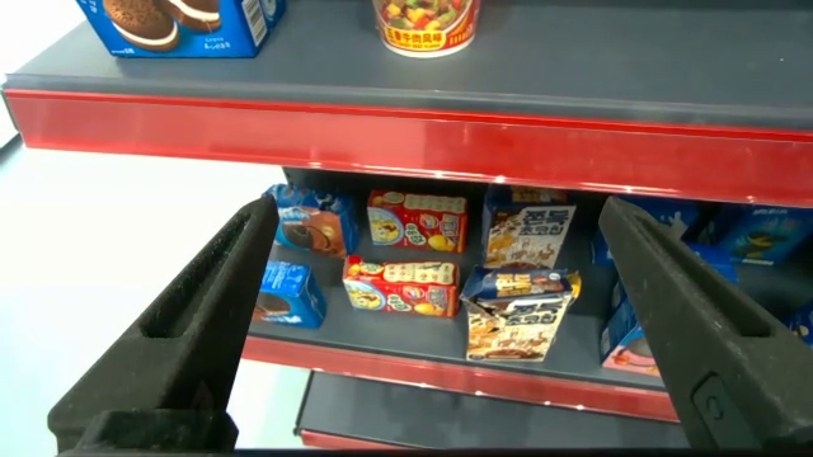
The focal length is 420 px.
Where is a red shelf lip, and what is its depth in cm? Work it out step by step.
Location: (407, 127)
Opposite edges: (407, 174), (412, 111)
Span in pixels = √((412 - 407)² + (174 - 111)²) = 63 px
Real span ≈ 3.8 cm
Depth = focal length × real span / span in pixels = 420 × 3.8 / 63 = 25.3 cm
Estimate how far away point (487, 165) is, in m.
0.238
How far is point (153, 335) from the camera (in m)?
0.079
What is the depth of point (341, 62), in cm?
25.9
